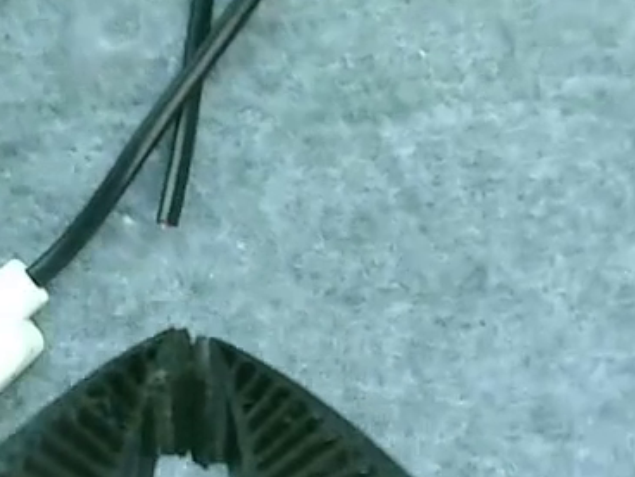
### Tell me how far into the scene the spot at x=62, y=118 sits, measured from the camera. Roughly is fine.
Roughly 18 cm

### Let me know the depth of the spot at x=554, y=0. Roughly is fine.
Roughly 19 cm

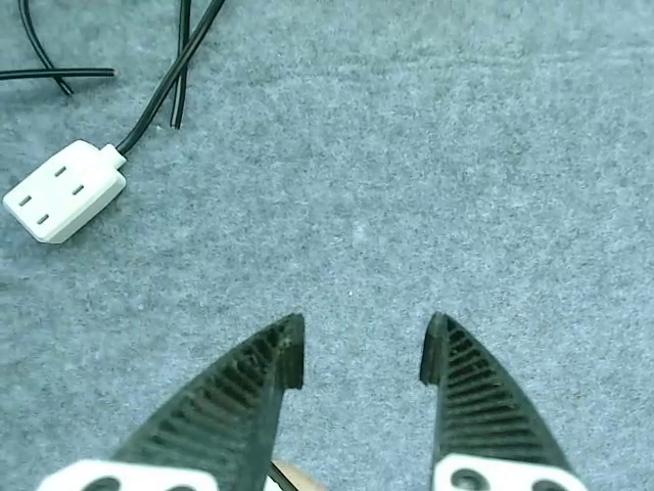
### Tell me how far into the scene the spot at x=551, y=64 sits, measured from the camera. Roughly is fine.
Roughly 28 cm

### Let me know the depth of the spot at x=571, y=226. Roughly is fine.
Roughly 29 cm

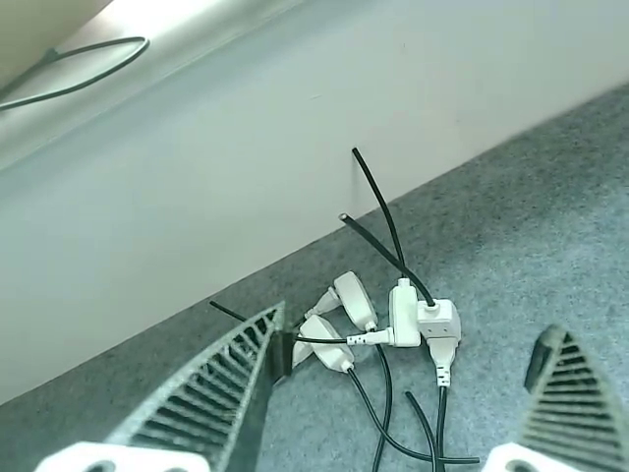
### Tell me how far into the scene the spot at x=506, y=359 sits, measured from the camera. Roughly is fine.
Roughly 35 cm

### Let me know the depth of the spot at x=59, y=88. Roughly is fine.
Roughly 30 cm

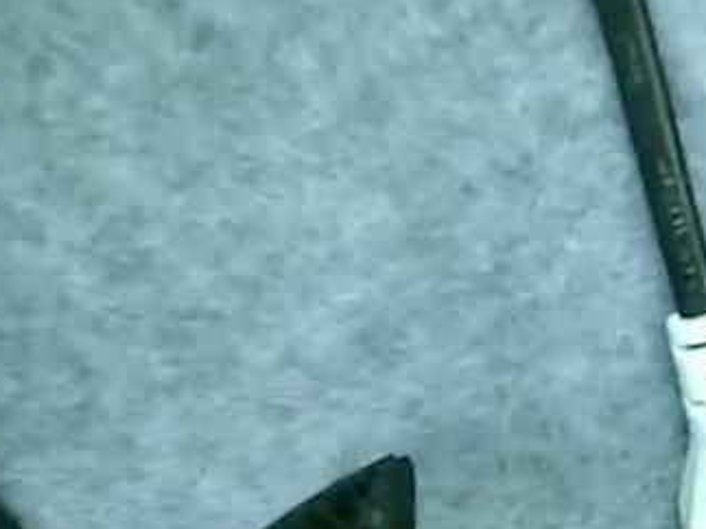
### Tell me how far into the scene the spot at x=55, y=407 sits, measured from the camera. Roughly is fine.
Roughly 14 cm

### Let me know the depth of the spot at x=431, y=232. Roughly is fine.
Roughly 12 cm

